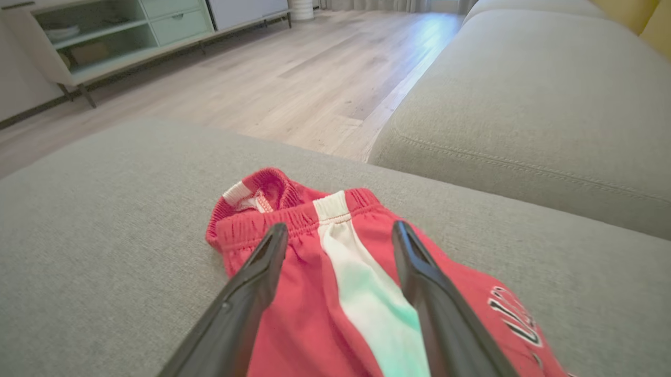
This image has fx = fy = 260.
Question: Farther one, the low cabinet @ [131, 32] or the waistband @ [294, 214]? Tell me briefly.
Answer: the low cabinet

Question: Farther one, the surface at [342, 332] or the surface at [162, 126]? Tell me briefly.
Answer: the surface at [162, 126]

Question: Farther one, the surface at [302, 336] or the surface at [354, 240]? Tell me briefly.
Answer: the surface at [354, 240]

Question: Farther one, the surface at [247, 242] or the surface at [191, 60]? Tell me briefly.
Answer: the surface at [191, 60]

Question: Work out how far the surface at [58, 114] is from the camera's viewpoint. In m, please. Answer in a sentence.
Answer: It's roughly 1.420 m from the lens.

